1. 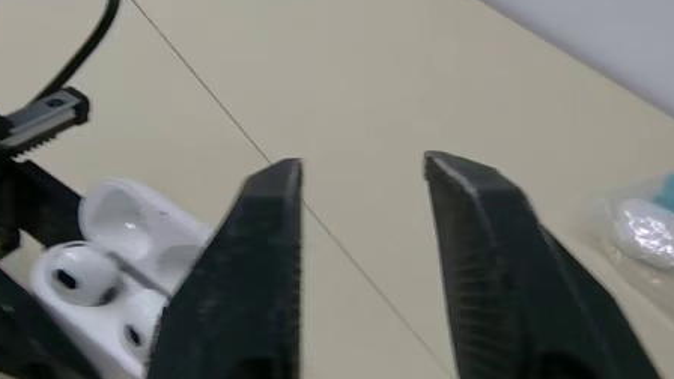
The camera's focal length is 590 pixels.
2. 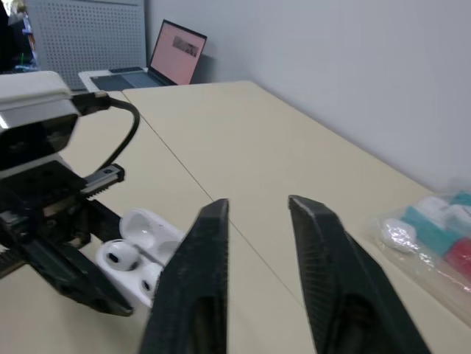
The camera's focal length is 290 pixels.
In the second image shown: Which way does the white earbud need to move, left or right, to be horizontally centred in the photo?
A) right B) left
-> A
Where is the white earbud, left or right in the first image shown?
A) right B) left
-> B
